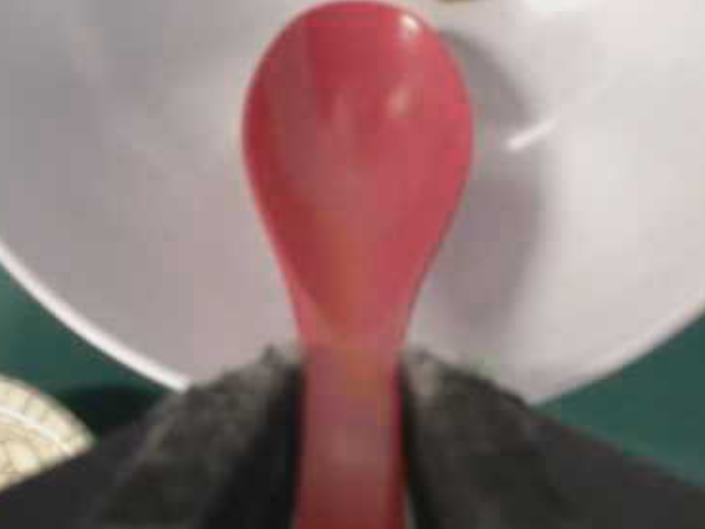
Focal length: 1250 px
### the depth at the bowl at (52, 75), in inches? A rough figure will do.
About 9 in from the camera.

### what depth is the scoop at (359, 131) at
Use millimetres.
The scoop at (359, 131) sits about 192 mm away.

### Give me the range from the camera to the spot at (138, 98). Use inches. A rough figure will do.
It's about 9 in away.

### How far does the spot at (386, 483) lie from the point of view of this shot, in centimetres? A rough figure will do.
15 cm.

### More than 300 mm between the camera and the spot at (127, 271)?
no

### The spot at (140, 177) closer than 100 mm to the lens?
no

